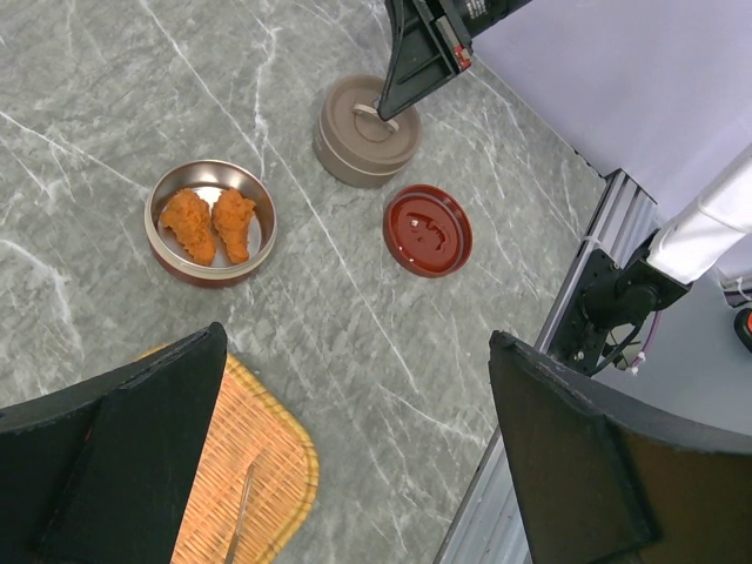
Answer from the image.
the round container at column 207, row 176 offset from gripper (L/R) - left: 15.8 centimeters
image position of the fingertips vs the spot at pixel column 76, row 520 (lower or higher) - higher
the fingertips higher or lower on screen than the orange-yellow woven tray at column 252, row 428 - higher
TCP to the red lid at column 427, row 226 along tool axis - 33.7 centimeters
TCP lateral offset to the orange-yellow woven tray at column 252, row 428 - left: 10.4 centimeters
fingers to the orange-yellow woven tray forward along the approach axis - 7.9 centimeters
